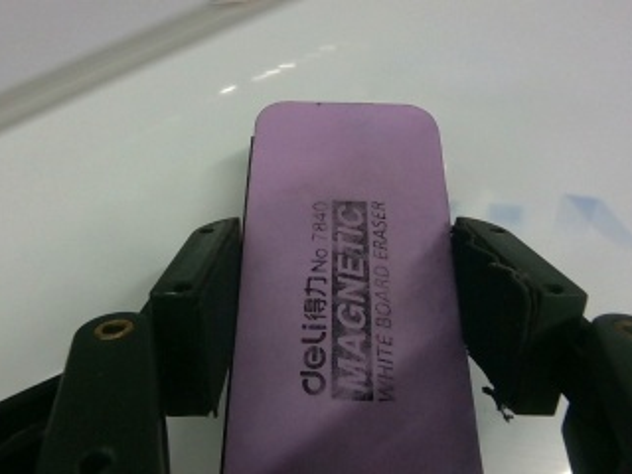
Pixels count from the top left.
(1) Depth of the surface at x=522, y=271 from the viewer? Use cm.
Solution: I'd estimate 7.2 cm.
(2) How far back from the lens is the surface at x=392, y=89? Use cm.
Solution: The depth is 16.0 cm.
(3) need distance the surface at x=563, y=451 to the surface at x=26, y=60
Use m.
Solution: About 0.232 m, straight-line.
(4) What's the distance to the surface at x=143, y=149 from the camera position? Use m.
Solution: 0.146 m or so.
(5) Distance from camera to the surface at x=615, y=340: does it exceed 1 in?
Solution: yes
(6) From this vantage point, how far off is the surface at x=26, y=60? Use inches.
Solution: It's roughly 6.9 in from the lens.
